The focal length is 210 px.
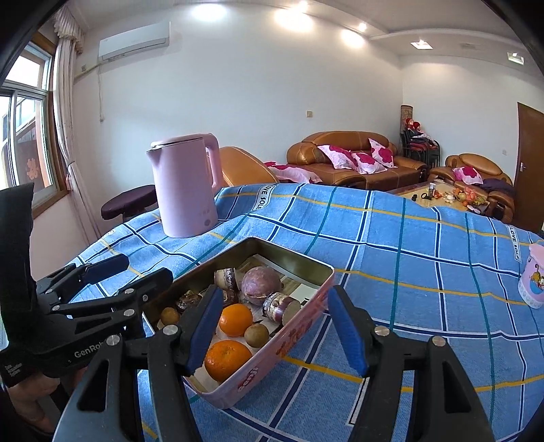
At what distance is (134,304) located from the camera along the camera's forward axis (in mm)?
107

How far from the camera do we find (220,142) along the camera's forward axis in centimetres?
208.5

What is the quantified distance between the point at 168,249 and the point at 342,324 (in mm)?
386

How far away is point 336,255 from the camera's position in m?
0.333

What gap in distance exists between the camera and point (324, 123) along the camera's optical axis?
8.400 ft

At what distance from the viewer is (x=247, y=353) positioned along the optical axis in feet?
0.555

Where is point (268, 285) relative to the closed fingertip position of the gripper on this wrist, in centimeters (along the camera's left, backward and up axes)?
(0.8, -10.4, -2.1)

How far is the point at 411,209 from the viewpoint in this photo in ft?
1.128

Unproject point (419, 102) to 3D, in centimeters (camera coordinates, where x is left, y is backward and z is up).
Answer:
(-286.9, -275.6, 261.2)

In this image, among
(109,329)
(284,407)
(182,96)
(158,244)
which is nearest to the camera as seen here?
(109,329)

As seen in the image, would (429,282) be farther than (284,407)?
Yes

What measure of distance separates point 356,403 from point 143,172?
234.2 cm

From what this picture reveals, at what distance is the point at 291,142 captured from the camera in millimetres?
2478

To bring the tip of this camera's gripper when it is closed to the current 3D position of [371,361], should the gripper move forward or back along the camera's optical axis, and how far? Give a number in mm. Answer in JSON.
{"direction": "back", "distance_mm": 68}

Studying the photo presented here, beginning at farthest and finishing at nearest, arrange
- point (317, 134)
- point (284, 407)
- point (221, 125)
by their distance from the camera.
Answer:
1. point (317, 134)
2. point (221, 125)
3. point (284, 407)

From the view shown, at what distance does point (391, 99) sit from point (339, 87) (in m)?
1.455

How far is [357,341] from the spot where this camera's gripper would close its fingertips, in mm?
66

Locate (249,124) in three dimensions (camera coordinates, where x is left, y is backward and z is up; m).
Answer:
(0.288, -2.142, 1.260)

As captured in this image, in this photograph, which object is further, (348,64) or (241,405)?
(348,64)

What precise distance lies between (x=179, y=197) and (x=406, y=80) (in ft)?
15.945

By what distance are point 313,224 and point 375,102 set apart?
3.693m

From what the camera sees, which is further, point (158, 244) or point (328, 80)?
point (328, 80)

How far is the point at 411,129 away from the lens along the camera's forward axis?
2.826 meters

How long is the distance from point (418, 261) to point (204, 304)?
0.335 metres

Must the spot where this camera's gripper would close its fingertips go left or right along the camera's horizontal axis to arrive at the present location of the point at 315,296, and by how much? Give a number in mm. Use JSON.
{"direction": "right", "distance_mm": 40}

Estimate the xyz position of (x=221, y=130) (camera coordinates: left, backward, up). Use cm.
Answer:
(57.7, -203.5, 113.5)

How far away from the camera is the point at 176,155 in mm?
352
